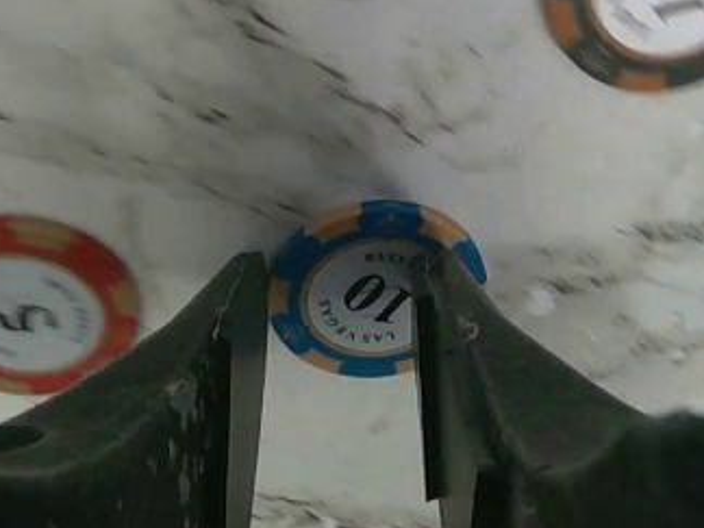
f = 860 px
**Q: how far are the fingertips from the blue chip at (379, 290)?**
About 0.8 centimeters.

